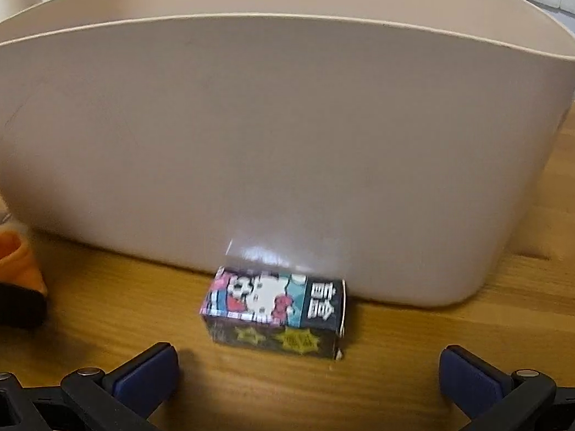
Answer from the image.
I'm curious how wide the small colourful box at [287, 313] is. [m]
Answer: 0.030
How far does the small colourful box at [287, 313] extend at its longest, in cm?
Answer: 5.1
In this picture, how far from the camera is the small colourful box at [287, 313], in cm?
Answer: 14.3
